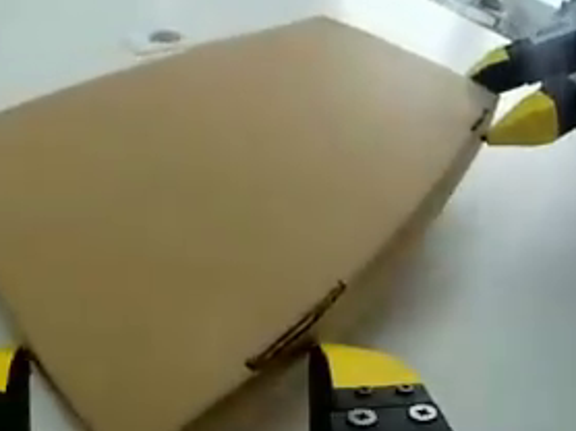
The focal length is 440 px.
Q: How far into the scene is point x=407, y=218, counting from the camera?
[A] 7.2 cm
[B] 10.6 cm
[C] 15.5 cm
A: C
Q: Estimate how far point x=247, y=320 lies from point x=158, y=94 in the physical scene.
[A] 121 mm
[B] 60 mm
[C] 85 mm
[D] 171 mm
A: A
